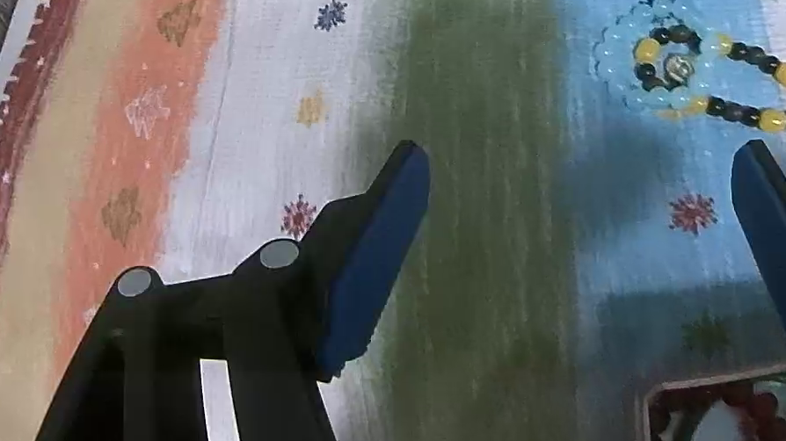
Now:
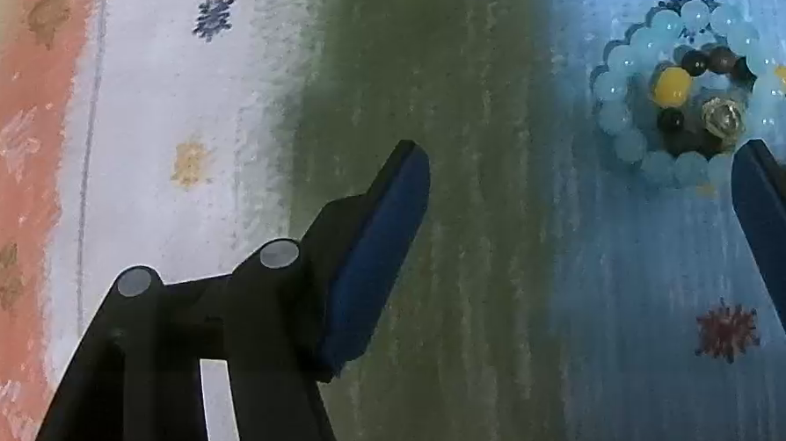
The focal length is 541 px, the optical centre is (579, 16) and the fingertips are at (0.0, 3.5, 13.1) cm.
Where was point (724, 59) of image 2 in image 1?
[681, 32]
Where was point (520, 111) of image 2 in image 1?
[546, 67]
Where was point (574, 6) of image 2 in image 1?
[581, 5]
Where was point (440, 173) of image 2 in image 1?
[491, 103]
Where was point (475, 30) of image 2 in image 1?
[515, 19]
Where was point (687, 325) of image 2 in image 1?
[662, 208]
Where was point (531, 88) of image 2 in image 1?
[553, 54]
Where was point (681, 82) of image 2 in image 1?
[653, 48]
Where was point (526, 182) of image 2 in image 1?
[549, 109]
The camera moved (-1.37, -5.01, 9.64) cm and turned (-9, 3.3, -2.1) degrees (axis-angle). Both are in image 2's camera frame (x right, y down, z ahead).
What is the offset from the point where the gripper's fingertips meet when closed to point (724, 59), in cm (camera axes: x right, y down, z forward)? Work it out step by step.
Match in image 1: (681, 32)
Lens distortion: small
Corrected for the turn = (681, 32) rotated by (9, -3.3, 2.1) degrees = (651, -50)
Disparity in y = -50 − 59 = -109 px
Pixels from centre = -50 − 16 = -66 px
Depth = (focal length × move down − pixels from centre × move ahead) ÷ disparity = (541 × (-5.01) − (-66) × 9.64) ÷ (-109) = (-2710.41 − (-636.24)) ÷ (-109) = -2074.17 ÷ (-109) = 19.0 cm
Right of the camera = (x − centre x) × depth ÷ focal length = (724 − 579) × 19.0 ÷ 541 = 5.1 cm
Down from the camera = (y − centre y) × depth ÷ focal length = (59 − 16) × 19.0 ÷ 541 = 1.5 cm
From the fingertips = (right, down, depth) − fingertips = (5.1, 1.5, 19.0) − (0.0, 3.5, 13.1) = (5.1, -2.0, 5.9) cm
Would the fingertips close on that exact spot? no
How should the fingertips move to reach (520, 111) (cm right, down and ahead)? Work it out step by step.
Match in image 1: (546, 67)
Lens distortion: small
Corrected for the turn = (546, 67) rotated by (9, -3.3, 2.1) degrees = (514, -20)
Disparity in y = -20 − 111 = -131 px
Pixels from centre = -20 − 16 = -36 px
Depth = (focal length × move down − pixels from centre × move ahead) ÷ disparity = (541 × (-5.01) − (-36) × 9.64) ÷ (-131) = (-2710.41 − (-347.04)) ÷ (-131) = -2363.37 ÷ (-131) = 18.0 cm
Right of the camera = (x − centre x) × depth ÷ focal length = (520 − 579) × 18.0 ÷ 541 = -2.0 cm
Down from the camera = (y − centre y) × depth ÷ focal length = (111 − 16) × 18.0 ÷ 541 = 3.2 cm
From the fingertips = (right, down, depth) − fingertips = (-2.0, 3.2, 18.0) − (0.0, 3.5, 13.1) = (-2.0, -0.3, 4.9) cm
Would the fingertips close on that exact spot? no
